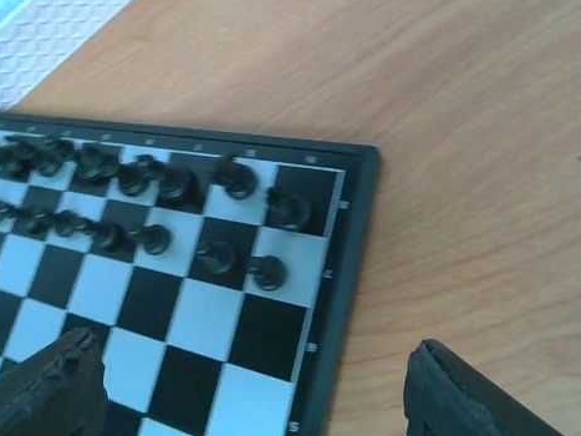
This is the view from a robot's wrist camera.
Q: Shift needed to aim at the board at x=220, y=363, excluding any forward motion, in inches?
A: Adjust 0.6 inches to the left and 3.7 inches down.
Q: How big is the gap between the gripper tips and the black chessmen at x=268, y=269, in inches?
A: I estimate 4.6 inches.
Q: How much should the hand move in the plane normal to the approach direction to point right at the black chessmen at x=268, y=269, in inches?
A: Aligning the claw with the black chessmen at x=268, y=269 in the end effector's frame takes 0.2 inches to the right and 2.2 inches down.
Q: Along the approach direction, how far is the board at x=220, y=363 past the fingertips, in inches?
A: Something like 3.3 inches.
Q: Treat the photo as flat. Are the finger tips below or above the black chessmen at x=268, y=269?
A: The finger tips appear below the black chessmen at x=268, y=269 in the photo.
